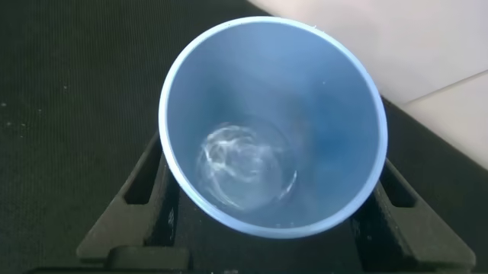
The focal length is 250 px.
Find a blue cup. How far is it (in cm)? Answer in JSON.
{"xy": [273, 120], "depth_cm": 12.9}
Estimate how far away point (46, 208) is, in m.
0.152
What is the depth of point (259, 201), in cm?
12.8
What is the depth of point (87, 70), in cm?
18.1
